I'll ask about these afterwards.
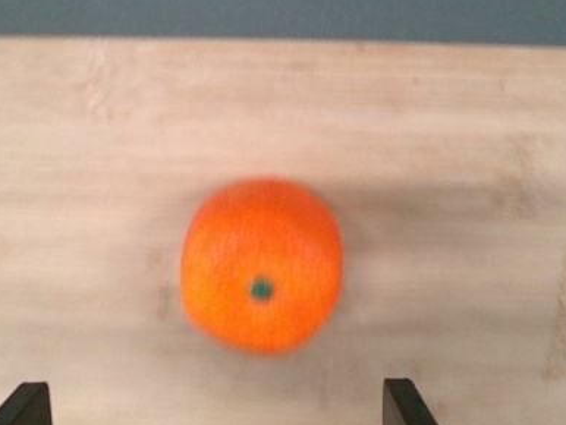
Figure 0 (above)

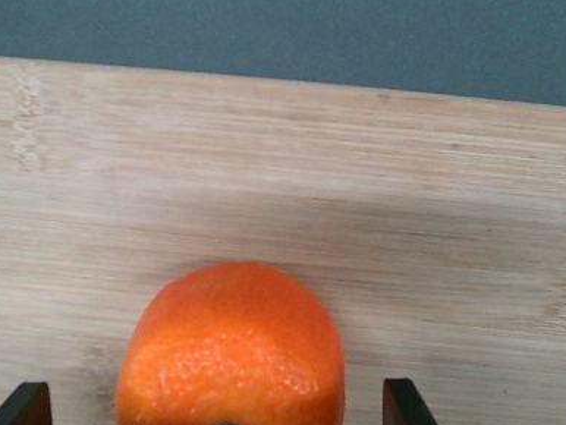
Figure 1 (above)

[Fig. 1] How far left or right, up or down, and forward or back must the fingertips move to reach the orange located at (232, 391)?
0.5 cm to the right, 1.8 cm up and 2.3 cm back, relative to the hand.
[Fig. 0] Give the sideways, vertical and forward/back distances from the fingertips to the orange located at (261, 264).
1.3 cm to the right, 3.6 cm up and 4.4 cm forward in the hand's frame.
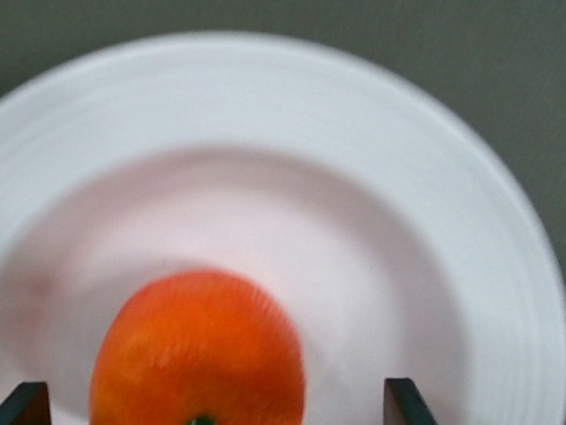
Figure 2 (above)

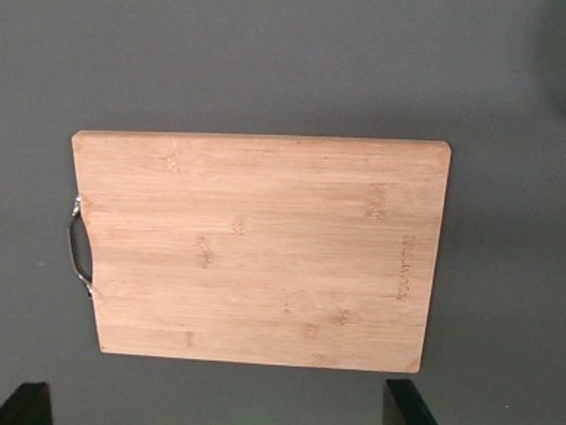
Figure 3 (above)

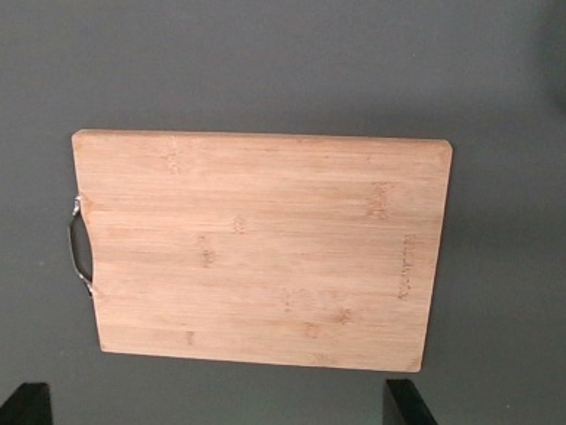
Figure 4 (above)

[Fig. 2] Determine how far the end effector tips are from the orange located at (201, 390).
About 1.7 cm.
